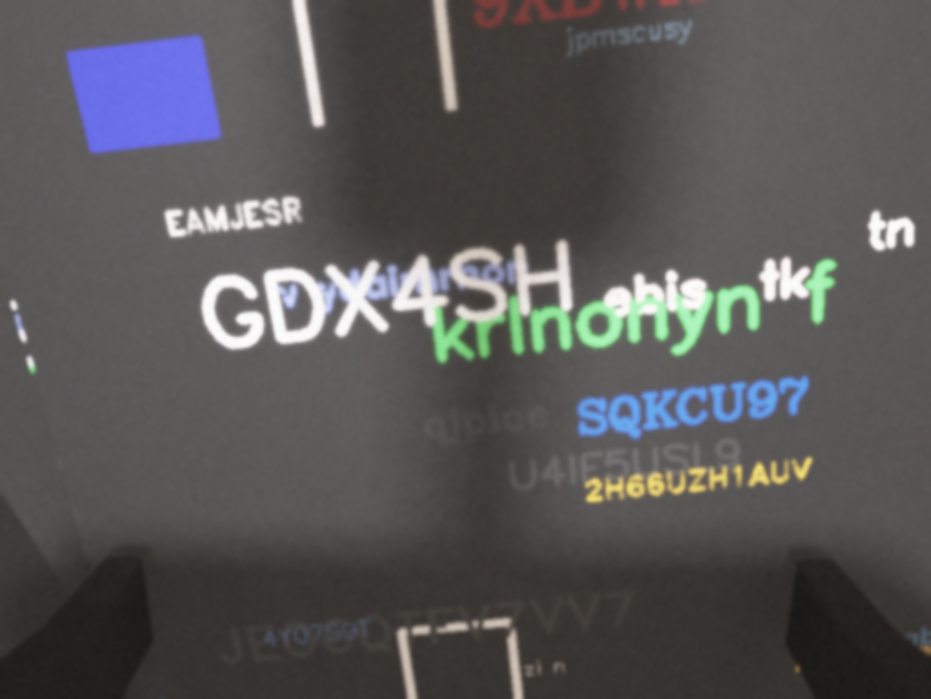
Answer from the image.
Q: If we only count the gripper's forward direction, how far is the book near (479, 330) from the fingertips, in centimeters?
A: 0.6 centimeters
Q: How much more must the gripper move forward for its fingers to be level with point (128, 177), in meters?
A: 0.006 meters
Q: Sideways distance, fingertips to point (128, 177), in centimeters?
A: left by 5.0 centimeters
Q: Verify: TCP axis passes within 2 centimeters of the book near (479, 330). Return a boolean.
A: false
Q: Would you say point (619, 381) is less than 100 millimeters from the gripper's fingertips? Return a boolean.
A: true
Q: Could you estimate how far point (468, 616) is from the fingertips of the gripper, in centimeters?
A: 0.8 centimeters
